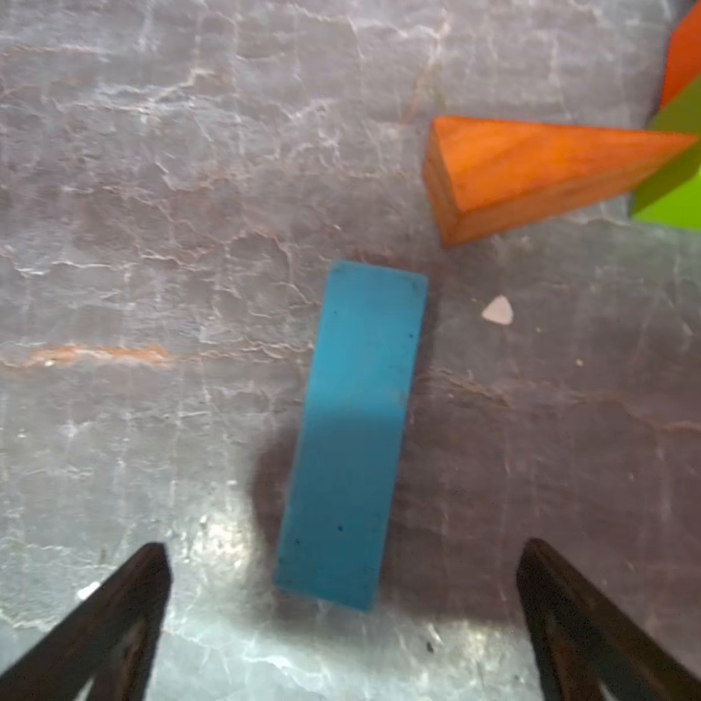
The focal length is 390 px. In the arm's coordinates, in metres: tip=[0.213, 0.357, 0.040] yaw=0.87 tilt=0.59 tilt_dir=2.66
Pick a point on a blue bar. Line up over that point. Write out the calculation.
Blue bar: pixel (356, 434)
Going straight down, the gripper lands at: (349, 544)
Gap right in the picture ≈ 0.002 m
Gap up in the picture ≈ 0.028 m
Picture right, in the arm's axes = (cos(yaw), sin(yaw)) = (cos(0.87), sin(0.87)) = (0.645, 0.764)
Picture up, in the arm's axes = (-sin(yaw), cos(yaw)) = (-0.764, 0.645)
Move = gap right × picture right + gap up × picture up = 0.002 × (0.645, 0.764) + 0.028 × (-0.764, 0.645) = (-0.020, 0.020) m
New position = tip + move = (0.213, 0.357) + (-0.020, 0.020) = (0.193, 0.377) m
Length of the move = √((-0.020)² + 0.020²) = 0.028 m
Lined up before moving (within 0.02 m)? 0.028 ≥ 0.02, so no
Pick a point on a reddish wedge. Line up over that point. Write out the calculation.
Reddish wedge: pixel (532, 173)
Going straight down, the gripper lands at: (349, 544)
Gap right in the picture ≈ 0.047 m
Gap up in the picture ≈ 0.090 m
Picture right, in the arm's axes = (cos(yaw), sin(yaw)) = (cos(0.87), sin(0.87)) = (0.645, 0.764)
Picture up, in the arm's axes = (-sin(yaw), cos(yaw)) = (-0.764, 0.645)
Move = gap right × picture right + gap up × picture up = 0.047 × (0.645, 0.764) + 0.090 × (-0.764, 0.645) = (-0.038, 0.094) m
New position = tip + move = (0.213, 0.357) + (-0.038, 0.094) = (0.175, 0.451) m
Length of the move = √((-0.038)² + 0.094²) = 0.101 m
Lined up before moving (within 0.02 m)? 0.101 ≥ 0.02, so no
